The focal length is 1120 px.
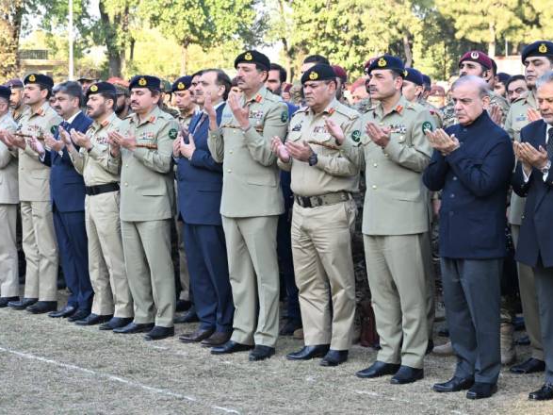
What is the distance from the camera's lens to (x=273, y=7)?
1769 inches

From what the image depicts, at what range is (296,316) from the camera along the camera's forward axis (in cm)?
873

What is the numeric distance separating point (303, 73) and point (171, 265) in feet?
6.40

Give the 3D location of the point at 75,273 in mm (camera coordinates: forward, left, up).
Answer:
(9590, 1716, -560)

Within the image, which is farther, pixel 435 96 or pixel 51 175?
pixel 435 96

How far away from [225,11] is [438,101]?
28.6m

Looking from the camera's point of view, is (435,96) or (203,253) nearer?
(203,253)

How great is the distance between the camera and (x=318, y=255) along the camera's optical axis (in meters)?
7.60

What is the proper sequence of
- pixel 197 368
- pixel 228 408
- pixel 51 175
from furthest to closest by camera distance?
pixel 51 175
pixel 197 368
pixel 228 408

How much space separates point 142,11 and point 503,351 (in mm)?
34997

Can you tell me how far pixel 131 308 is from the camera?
908 centimetres

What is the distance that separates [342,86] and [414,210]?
96.4 inches

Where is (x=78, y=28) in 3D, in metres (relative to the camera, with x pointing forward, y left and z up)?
(44.94, 7.93, 7.15)

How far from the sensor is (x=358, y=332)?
26.9 feet

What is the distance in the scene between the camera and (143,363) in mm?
7652

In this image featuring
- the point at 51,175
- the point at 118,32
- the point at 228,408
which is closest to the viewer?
the point at 228,408

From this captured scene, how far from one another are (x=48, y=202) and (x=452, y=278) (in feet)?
14.0

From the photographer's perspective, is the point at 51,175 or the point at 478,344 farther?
the point at 51,175

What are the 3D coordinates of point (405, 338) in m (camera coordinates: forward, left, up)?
(7.04, -0.81, -0.82)

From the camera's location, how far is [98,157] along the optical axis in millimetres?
8663

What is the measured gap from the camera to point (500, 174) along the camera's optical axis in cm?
632

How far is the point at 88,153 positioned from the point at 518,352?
3615 mm

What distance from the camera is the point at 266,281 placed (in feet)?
26.1
